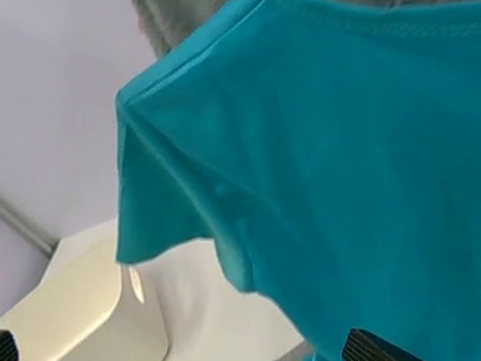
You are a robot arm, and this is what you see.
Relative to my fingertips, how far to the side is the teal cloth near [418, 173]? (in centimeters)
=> right: 11.1
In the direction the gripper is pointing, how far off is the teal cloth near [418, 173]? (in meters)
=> 0.123
